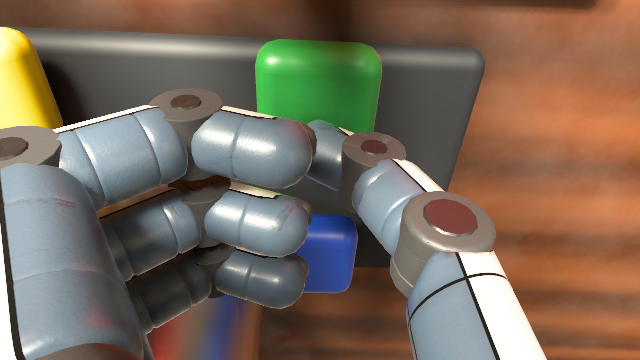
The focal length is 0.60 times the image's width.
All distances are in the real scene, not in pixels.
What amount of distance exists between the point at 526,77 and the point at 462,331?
0.144m

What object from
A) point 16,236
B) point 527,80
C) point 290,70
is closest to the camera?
point 16,236

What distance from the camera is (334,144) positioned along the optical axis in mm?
120

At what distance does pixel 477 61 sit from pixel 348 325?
0.205 metres

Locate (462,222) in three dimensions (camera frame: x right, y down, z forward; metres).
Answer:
(0.033, 0.010, 0.090)

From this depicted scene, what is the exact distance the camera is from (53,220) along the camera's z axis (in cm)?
5.6

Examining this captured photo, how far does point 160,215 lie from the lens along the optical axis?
9.2 centimetres

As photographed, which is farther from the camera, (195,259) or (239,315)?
(239,315)

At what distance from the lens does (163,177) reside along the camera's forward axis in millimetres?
84

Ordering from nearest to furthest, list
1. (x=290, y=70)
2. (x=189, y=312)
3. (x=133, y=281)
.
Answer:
(x=133, y=281) → (x=290, y=70) → (x=189, y=312)

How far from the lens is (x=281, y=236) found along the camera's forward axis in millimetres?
95

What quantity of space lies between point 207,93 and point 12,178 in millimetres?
43

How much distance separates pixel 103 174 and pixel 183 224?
2.5 cm

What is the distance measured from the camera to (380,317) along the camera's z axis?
0.918ft

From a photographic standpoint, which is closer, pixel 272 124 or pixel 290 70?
pixel 272 124

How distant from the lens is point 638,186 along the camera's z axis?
0.697 feet

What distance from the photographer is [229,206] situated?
9.7cm

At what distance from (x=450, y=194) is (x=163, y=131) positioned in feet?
0.228

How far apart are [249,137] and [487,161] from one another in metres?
0.157

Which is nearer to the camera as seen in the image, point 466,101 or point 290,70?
point 290,70

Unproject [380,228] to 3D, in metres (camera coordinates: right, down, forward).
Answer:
(0.016, 0.013, 0.103)

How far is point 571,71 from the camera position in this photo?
0.173m

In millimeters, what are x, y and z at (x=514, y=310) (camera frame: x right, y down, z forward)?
(37, 25, 74)
